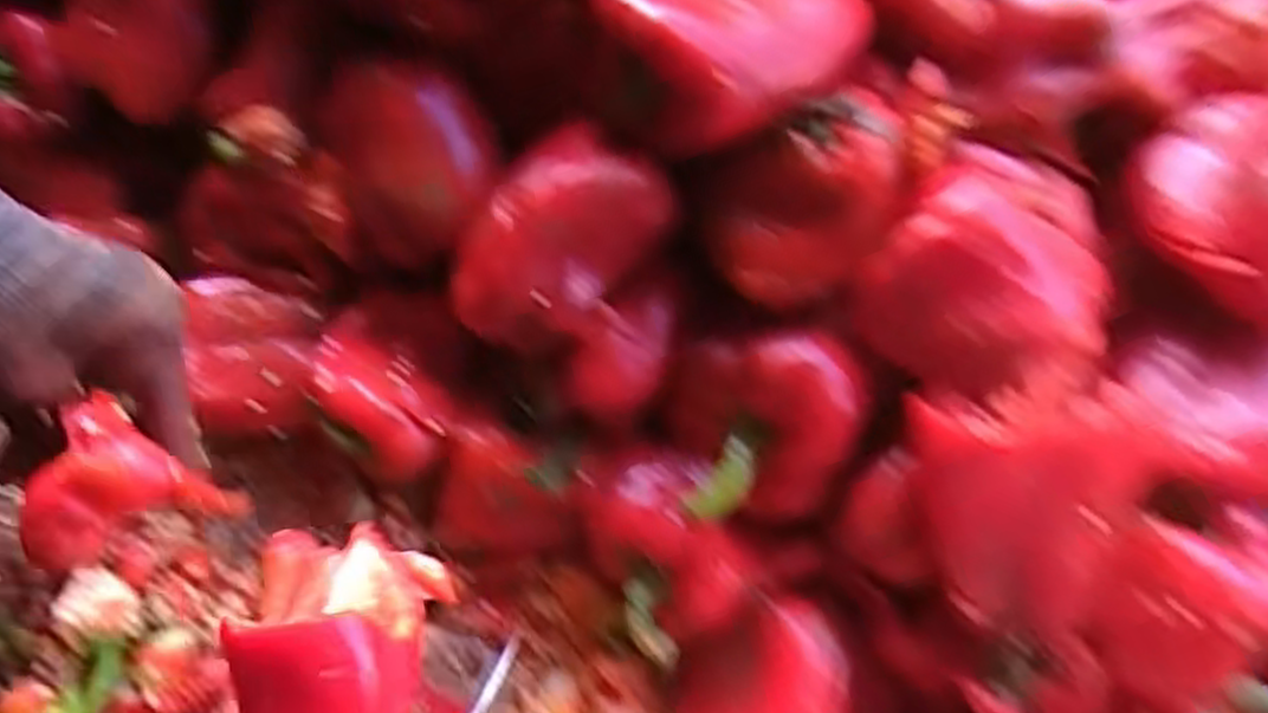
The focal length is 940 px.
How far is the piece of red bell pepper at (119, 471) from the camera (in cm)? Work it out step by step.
Edge pixels: (33, 564), (238, 492)
True size ≈ 7.5 cm
Size in pixels = √((238 - 33)² + (564 - 492)²) = 217 px
Depth = focal length · true size / size in pixels = 940 · 7.5 / 217 = 32.5 cm
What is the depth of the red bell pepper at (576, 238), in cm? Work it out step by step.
Edge pixels: (639, 156), (469, 330)
True size ≈ 11.3 cm
Size in pixels = √((639 - 469)² + (330 - 156)²) = 243 px
Depth = focal length · true size / size in pixels = 940 · 11.3 / 243 = 43.7 cm
